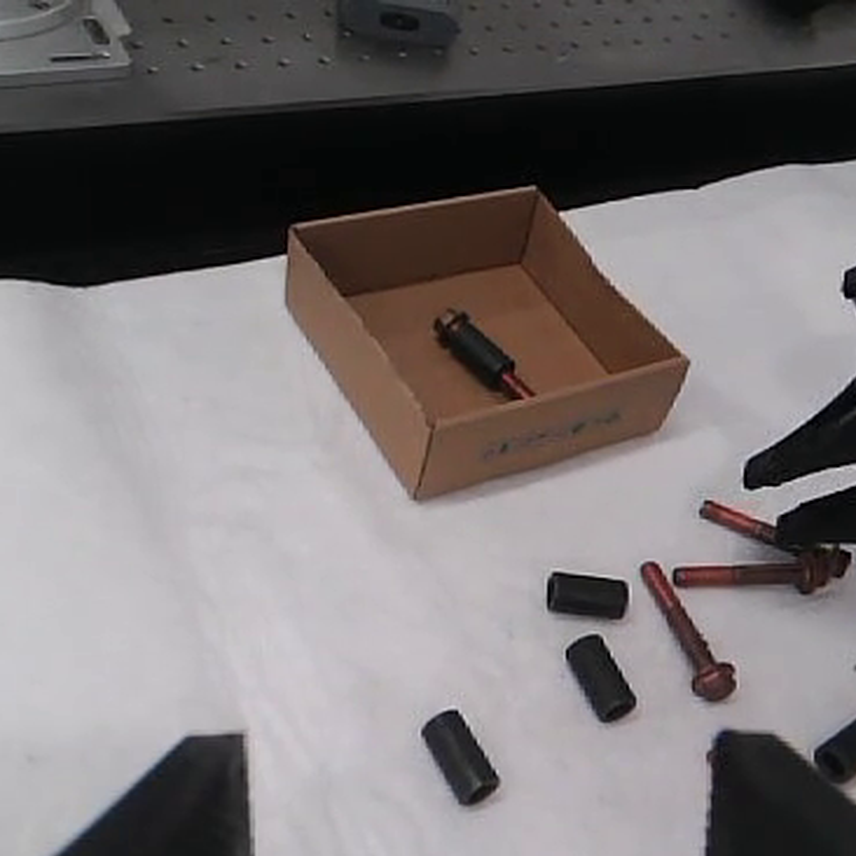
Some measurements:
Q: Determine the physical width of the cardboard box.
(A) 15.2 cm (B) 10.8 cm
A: (A) 15.2 cm
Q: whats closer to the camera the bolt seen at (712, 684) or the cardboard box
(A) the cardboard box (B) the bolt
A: (B) the bolt
